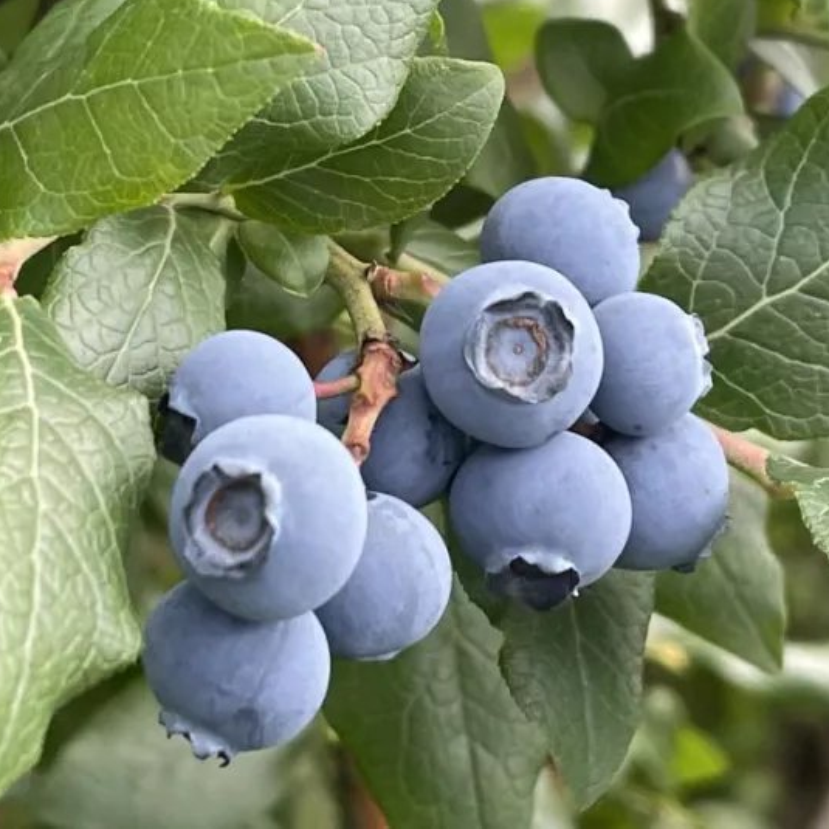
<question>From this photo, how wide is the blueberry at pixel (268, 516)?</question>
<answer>0.016m</answer>
